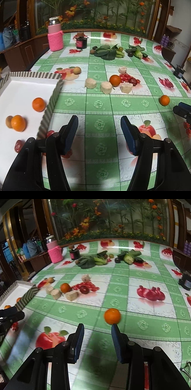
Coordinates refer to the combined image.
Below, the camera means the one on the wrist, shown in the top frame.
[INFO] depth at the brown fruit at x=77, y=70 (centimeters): 26.0
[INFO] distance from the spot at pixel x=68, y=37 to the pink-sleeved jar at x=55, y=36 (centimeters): 17.9
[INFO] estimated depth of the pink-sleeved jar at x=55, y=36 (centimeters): 33.7
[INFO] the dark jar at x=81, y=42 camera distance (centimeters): 38.9
